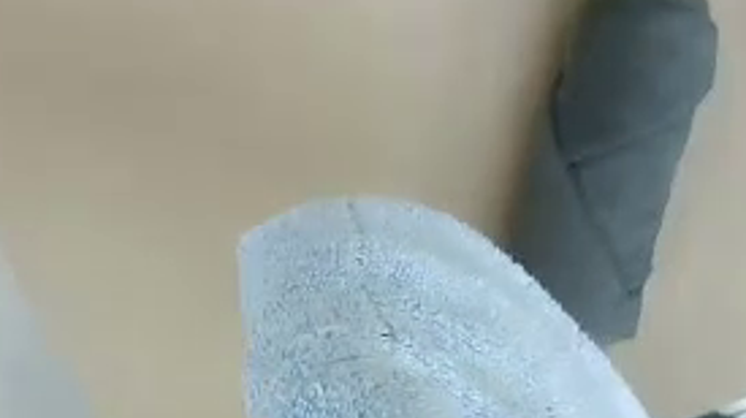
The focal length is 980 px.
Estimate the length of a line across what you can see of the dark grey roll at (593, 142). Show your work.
Actual size ≈ 7.3 cm
Opposite edges: (544, 127), (677, 168)
Apparent size = sqrt((677 - 544)^2 + (168 - 127)^2) = 139 px
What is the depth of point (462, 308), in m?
0.183
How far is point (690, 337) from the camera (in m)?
0.616
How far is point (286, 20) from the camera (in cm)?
50.3
